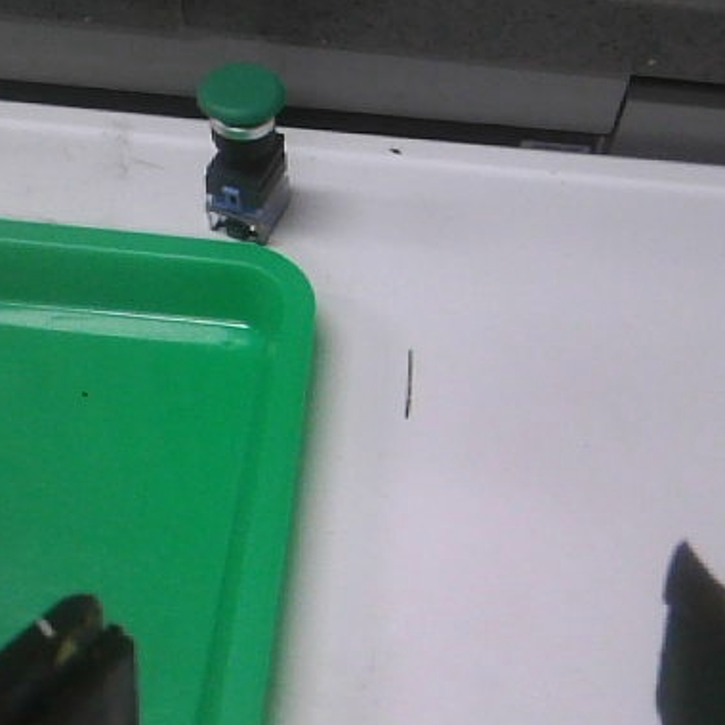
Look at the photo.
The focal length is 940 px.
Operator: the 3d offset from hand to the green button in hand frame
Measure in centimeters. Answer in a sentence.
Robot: I'd say 6.2 cm left, 5.1 cm up and 32.4 cm forward.
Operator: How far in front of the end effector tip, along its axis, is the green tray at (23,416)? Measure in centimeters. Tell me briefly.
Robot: 26.0 cm in the pointing direction.
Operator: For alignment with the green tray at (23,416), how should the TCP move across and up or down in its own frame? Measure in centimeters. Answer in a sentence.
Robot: The alignment correction needed for the green tray at (23,416) in the gripper's frame is 14.7 cm left and 7.1 cm down.
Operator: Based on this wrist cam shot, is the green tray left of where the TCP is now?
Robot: Yep.
